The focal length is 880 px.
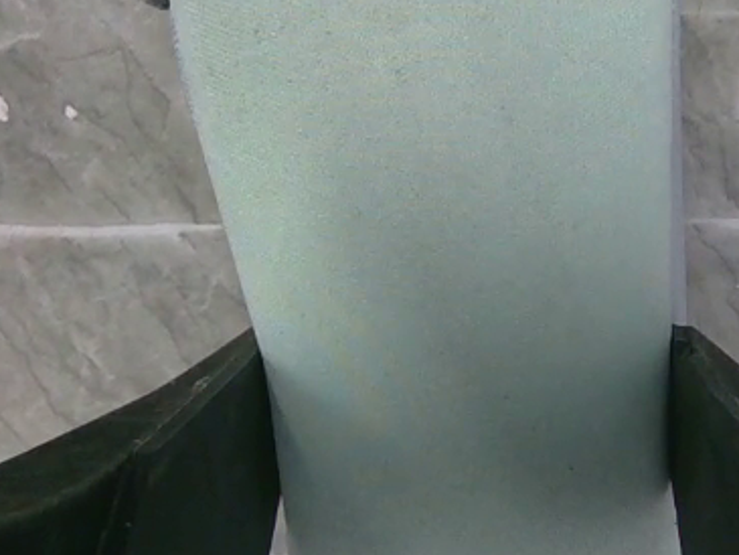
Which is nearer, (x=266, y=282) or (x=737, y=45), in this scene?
(x=266, y=282)

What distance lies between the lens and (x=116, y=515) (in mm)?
88

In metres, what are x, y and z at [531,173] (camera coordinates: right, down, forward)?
(0.021, -0.013, 0.111)

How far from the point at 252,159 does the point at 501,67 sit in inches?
1.36

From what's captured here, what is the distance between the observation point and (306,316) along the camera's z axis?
123 mm

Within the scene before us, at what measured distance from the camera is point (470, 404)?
123 millimetres

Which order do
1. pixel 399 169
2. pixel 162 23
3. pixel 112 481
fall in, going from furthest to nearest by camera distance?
pixel 162 23 → pixel 399 169 → pixel 112 481

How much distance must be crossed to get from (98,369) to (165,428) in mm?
97

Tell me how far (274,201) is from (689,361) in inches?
2.40

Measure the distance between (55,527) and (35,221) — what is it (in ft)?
0.39

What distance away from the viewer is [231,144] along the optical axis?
0.389ft

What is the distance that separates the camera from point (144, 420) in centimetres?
10.6

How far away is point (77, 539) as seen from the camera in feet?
0.27

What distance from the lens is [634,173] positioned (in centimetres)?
11.3

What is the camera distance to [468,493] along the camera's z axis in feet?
0.42

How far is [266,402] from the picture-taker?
0.434 feet

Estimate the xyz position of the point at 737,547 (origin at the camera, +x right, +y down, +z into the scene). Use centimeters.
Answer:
(4.1, 3.0, 9.4)

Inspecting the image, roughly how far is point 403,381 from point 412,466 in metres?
0.01

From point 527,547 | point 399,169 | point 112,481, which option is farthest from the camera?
point 527,547

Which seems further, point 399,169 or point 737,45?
point 737,45

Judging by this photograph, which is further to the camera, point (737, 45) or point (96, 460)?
point (737, 45)

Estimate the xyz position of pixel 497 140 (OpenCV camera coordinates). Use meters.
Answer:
(0.016, -0.017, 0.110)

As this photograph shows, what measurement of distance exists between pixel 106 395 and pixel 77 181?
0.150 feet
